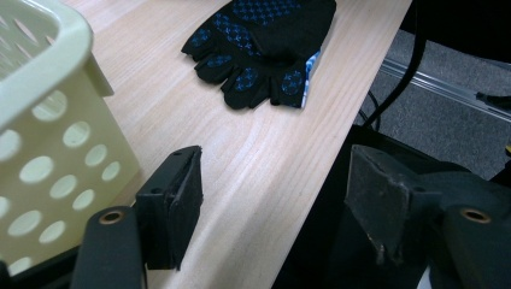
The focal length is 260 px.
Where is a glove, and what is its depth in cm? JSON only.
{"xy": [252, 46], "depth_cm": 17.7}
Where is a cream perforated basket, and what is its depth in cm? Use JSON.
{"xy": [68, 161], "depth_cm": 8.8}
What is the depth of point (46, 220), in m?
0.09
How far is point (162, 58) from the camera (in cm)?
18.1
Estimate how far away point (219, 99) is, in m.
0.17
